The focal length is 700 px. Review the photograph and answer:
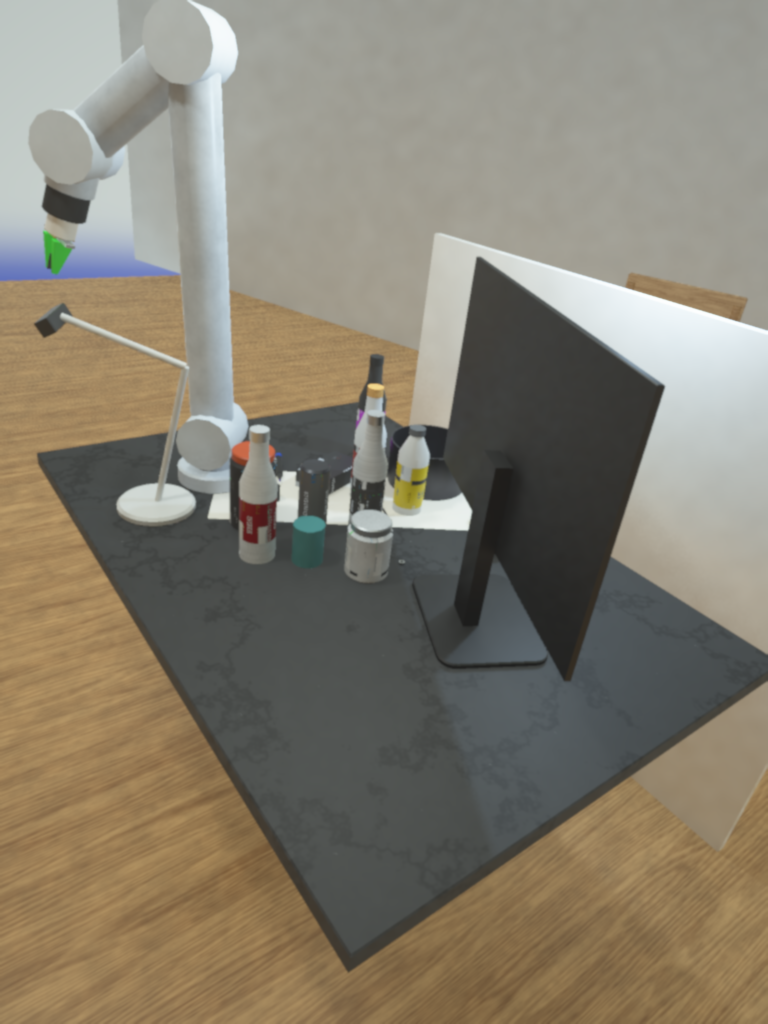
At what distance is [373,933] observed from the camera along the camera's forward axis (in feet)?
2.183

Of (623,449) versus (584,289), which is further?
(584,289)

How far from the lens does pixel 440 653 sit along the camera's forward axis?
1007mm

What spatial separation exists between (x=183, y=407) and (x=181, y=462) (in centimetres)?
194.8

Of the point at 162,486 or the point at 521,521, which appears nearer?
the point at 521,521

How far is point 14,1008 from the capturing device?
1.100m

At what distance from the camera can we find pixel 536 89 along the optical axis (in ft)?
11.241

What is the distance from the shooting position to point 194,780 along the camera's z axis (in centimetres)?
149.6

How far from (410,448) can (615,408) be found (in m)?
0.640

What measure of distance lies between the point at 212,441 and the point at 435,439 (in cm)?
48.8

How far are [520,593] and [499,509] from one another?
0.123 m

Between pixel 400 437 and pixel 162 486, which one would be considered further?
pixel 400 437

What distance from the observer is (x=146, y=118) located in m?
1.094

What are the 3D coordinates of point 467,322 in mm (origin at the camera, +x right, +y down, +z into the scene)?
(135, -307, 1136)

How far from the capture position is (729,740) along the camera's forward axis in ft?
4.589

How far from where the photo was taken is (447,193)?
389.3 cm

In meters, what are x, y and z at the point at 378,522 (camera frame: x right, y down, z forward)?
(-0.009, 0.017, 1.122)
